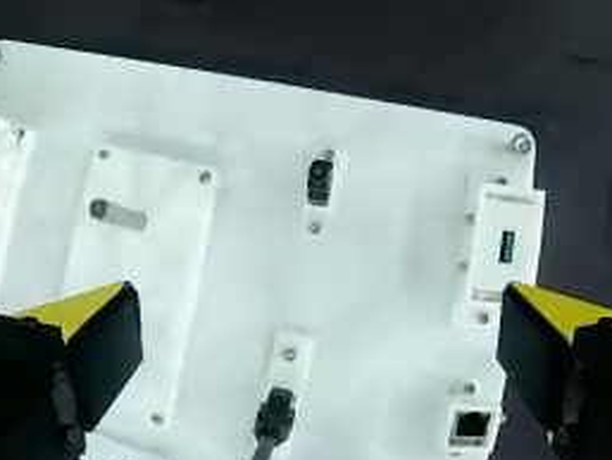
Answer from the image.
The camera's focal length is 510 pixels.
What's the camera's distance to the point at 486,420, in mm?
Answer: 190 mm
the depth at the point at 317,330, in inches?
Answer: 8.4 in
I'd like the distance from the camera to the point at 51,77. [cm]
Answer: 22.7 cm
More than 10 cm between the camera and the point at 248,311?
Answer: Yes
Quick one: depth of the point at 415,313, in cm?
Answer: 21.1 cm
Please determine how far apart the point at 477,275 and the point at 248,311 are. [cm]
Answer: 9.5 cm
